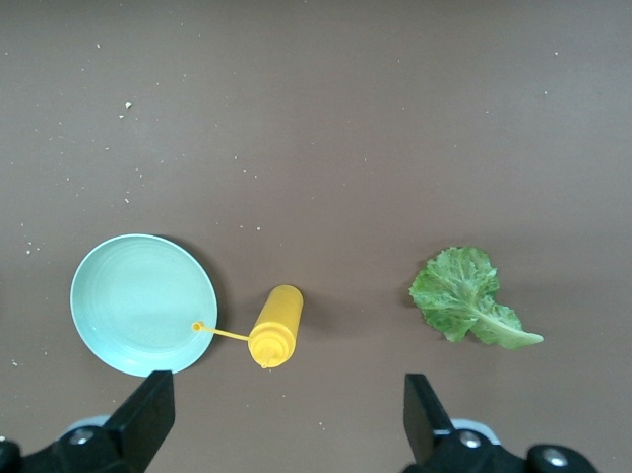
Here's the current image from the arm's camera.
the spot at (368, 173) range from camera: 501 mm
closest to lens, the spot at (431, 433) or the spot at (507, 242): The spot at (431, 433)
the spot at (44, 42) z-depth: 496 mm
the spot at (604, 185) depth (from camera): 488 mm
